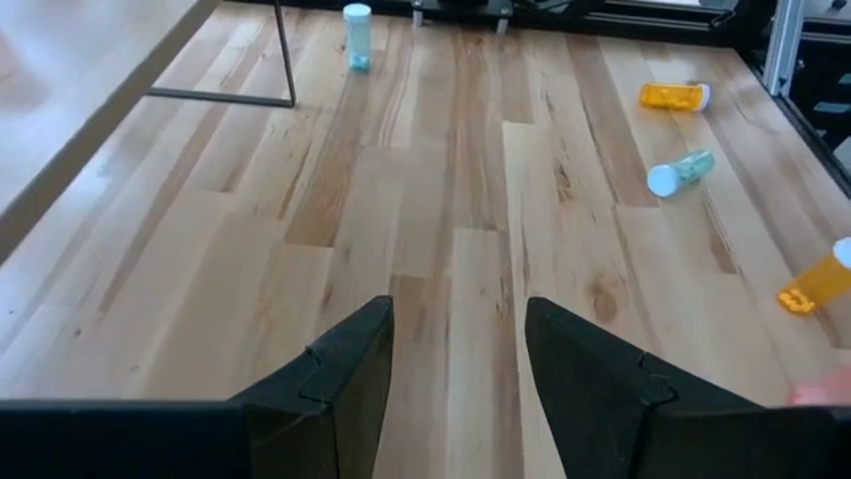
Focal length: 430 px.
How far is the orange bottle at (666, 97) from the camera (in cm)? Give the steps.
Real size ≈ 6.8 cm
Endpoints: (640, 97), (709, 97)
Size in the image = 709 − 640 = 69 px
Distance = focal length × real size / size in the image = 430 × 6.8 / 69 = 42.4 cm
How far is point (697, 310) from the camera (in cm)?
30.6
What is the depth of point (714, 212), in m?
0.37
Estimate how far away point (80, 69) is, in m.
0.19
